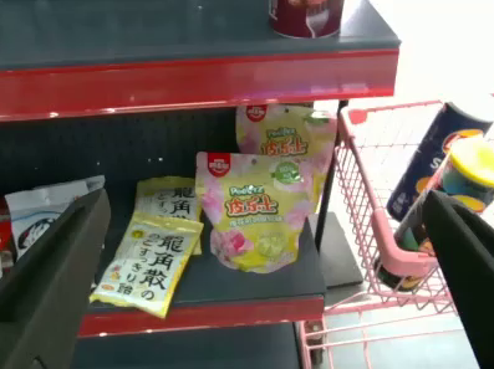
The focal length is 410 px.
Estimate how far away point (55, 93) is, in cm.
34.0
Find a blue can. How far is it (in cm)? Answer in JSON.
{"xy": [462, 122], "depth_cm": 51.1}
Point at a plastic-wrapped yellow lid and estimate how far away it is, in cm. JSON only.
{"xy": [484, 162], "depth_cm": 41.4}
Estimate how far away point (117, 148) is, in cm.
78.2
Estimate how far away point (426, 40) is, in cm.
250.7
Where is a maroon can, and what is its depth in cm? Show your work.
Pixel: (304, 13)
Edge pixels: (270, 16), (341, 16)
Span in pixels = 341 - 270 = 71 px
Actual span: about 6.1 cm
Depth = focal length * actual span / span in pixels = 410 * 6.1 / 71 = 35.2 cm
